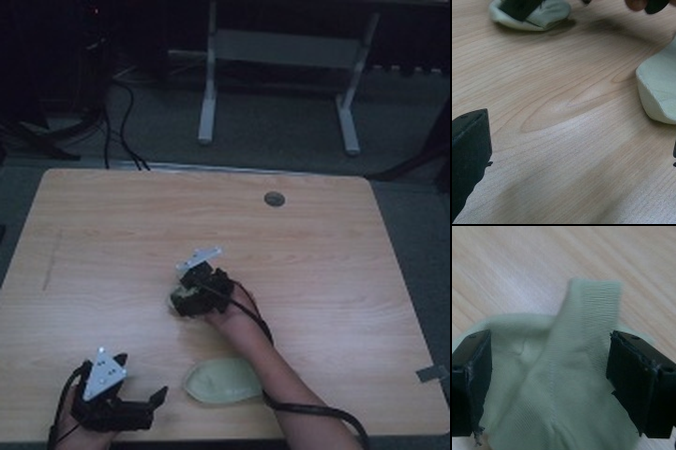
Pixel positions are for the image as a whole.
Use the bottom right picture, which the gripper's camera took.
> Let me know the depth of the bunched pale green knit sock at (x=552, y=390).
about 9.4cm
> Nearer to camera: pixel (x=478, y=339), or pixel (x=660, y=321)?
pixel (x=478, y=339)
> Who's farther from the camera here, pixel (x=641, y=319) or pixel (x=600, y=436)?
pixel (x=641, y=319)
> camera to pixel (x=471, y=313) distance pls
about 12.2cm
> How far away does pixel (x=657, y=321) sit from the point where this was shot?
about 14.2cm
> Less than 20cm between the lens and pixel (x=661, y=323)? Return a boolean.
true
